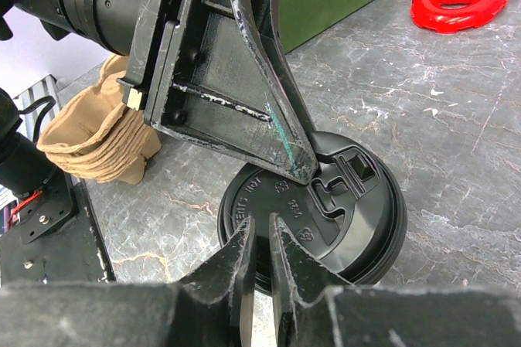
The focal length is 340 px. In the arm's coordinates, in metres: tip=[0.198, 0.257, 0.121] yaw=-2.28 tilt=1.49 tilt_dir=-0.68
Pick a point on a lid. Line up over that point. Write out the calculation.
Lid: pixel (342, 212)
Going straight down, the gripper lands at: (267, 230)
Gap right in the image ≈ 0.035 m
Gap up in the image ≈ 0.002 m
Image right, in the arm's axes = (cos(yaw), sin(yaw)) = (cos(-2.28), sin(-2.28)) = (-0.651, -0.759)
Image up, in the arm's axes = (-sin(yaw), cos(yaw)) = (0.759, -0.651)
Move = gap right × image right + gap up × image up = 0.035 × (-0.651, -0.759) + 0.002 × (0.759, -0.651) = (-0.021, -0.028) m
New position = tip + move = (0.198, 0.257) + (-0.021, -0.028) = (0.177, 0.229) m
Length of the move = √((-0.021)² + (-0.028)²) = 0.035 m
Lined up before moving (within 0.02 m)? 0.035 ≥ 0.02, so no
